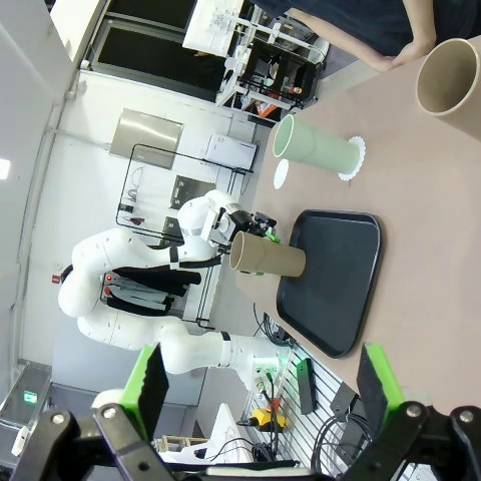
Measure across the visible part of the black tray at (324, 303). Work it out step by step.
True size ≈ 26.5 cm
Edge pixels: (312, 342), (344, 212)
Size in the image = √((344 - 312)² + (342 - 212)²) = 134 px
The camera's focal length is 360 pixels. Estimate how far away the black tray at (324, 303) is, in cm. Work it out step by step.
Distance from the camera = focal length · true size / size in the image = 360 · 26.5 / 134 = 71.2 cm
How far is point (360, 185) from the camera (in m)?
0.662
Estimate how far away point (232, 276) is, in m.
4.315
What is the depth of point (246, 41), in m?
2.944
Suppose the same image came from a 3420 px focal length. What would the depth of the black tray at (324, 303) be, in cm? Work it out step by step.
Distance from the camera = focal length · true size / size in the image = 3420 · 26.5 / 134 = 676.3 cm
